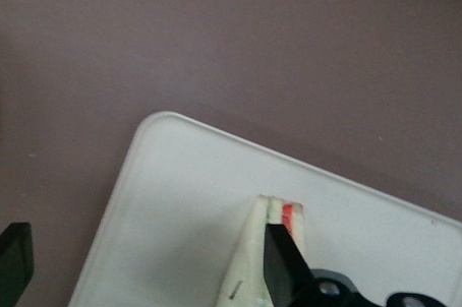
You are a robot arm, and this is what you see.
[request] State the lateral offset of the sandwich at (251, 270) with respect to the gripper tips. (Unit: cm)
[reply] 8.4 centimeters to the right.
[request] find the forward offset of the tray at (178, 190) from the fingertips along the gripper's pointing direction
(Unit: cm)
[reply] 23.2 centimeters.
[request] What up/down adjustment of the end effector, in its own frame, centers it on the sandwich at (251, 270) (cm)?
[reply] 15.3 centimeters down.
[request] Is the tray at (178, 190) positioned to the left or right of the gripper in this frame?
[reply] Right.
[request] How far is it, along the gripper's heading, from the fingertips to the sandwich at (251, 270) (cm)?
[reply] 20.8 centimeters.
